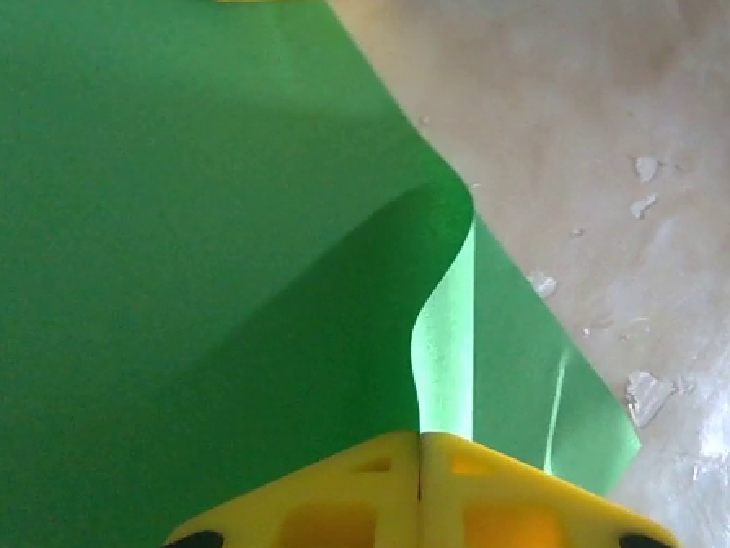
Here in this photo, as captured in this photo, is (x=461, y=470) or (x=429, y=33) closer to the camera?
(x=461, y=470)

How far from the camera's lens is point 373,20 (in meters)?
0.125

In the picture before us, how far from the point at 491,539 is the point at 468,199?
0.242 feet

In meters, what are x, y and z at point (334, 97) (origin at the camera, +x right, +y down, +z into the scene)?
(-0.006, -0.034, 0.120)

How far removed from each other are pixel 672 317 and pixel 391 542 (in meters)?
0.124

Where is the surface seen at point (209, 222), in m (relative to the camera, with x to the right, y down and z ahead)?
(-0.026, -0.009, 0.109)

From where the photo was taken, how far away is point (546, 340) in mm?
140

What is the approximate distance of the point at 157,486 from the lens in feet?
0.343

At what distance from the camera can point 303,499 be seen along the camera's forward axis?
0.074 meters

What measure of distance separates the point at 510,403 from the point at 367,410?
3.4cm

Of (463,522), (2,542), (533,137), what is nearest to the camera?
(463,522)

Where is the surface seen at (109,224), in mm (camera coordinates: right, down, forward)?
(-40, -8, 103)

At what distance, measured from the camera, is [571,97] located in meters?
0.149

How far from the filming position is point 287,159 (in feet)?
0.380

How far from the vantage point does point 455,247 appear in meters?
0.129

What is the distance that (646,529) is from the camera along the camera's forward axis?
0.214 ft

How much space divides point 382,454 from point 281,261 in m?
0.043

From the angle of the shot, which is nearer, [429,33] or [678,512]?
[429,33]

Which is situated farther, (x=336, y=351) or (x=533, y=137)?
(x=533, y=137)

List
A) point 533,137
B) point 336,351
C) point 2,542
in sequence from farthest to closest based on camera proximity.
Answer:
point 533,137 → point 336,351 → point 2,542

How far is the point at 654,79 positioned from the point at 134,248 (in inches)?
5.38

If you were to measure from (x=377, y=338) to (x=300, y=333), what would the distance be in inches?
0.58

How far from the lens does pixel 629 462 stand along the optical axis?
0.497 feet
